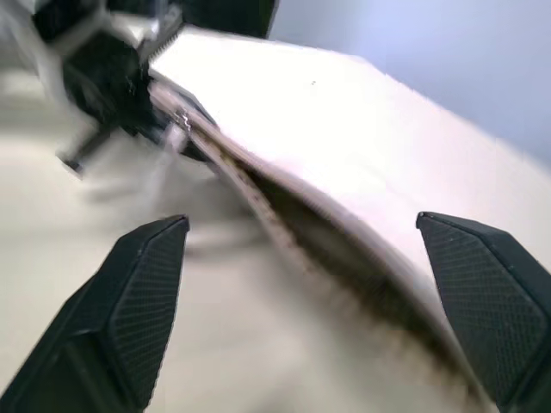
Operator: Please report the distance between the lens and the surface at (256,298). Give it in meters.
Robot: I'd say 0.196 meters.
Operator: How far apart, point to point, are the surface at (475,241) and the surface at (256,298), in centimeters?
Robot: Around 14.1 centimeters.
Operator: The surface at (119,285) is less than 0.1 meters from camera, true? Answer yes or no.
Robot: Yes.
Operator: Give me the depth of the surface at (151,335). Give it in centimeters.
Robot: Roughly 7.2 centimeters from the viewpoint.
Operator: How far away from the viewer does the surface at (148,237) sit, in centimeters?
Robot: It's about 7.7 centimeters away.
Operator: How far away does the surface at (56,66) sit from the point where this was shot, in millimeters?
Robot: Somewhere near 194 millimeters.
